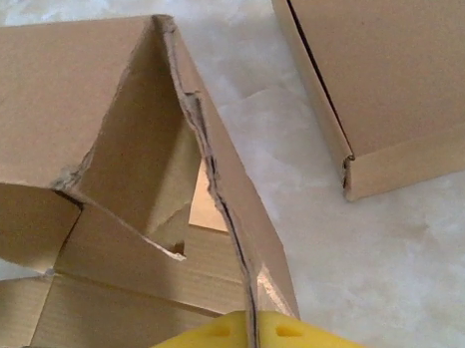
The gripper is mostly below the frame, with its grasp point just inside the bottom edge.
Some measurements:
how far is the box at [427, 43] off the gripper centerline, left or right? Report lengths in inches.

Right by 3.7 inches

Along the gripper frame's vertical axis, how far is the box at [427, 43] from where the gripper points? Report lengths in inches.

Up by 2.0 inches

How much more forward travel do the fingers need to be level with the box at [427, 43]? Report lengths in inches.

5.8 inches

